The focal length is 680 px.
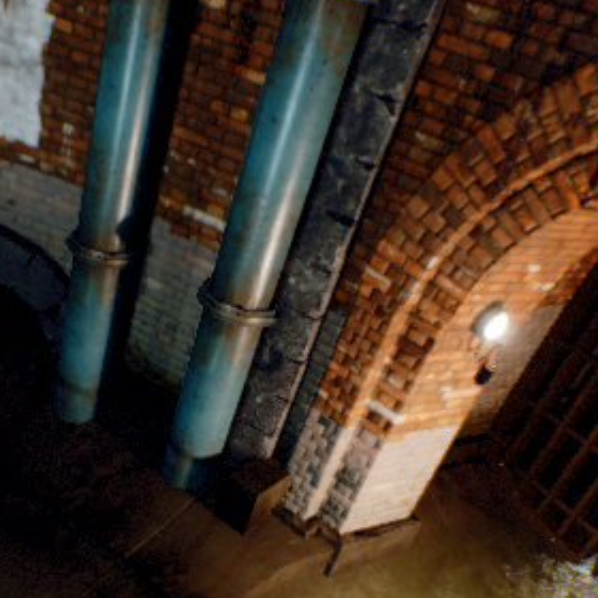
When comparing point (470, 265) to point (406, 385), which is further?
point (406, 385)

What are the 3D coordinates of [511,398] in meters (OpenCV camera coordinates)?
(2.25, 1.14, 7.74)

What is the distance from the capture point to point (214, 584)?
509cm

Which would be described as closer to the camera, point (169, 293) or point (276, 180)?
point (276, 180)

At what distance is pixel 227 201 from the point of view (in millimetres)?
5665

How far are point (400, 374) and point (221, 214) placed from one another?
6.30 ft

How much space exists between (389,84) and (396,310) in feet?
4.73

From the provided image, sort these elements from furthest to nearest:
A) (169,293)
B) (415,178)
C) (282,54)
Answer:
(169,293) → (415,178) → (282,54)

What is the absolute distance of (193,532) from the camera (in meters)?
5.47

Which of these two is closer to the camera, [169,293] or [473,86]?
[473,86]

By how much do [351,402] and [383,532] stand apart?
4.79 feet

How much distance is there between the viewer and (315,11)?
445 centimetres

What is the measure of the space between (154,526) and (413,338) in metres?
2.58

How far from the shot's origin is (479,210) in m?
4.63

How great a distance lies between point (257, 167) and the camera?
4.81m

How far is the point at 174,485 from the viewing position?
19.1 ft

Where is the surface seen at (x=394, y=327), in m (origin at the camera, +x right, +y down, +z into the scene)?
(0.66, 0.25, 5.12)

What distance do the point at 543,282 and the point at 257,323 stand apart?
2.05 metres

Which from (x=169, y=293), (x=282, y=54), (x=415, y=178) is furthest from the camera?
(x=169, y=293)

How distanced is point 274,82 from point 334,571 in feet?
12.8

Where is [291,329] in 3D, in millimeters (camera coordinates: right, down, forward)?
(-80, 271, 5429)

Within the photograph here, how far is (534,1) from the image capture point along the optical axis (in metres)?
4.46

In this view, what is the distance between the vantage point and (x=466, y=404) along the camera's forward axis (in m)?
5.79
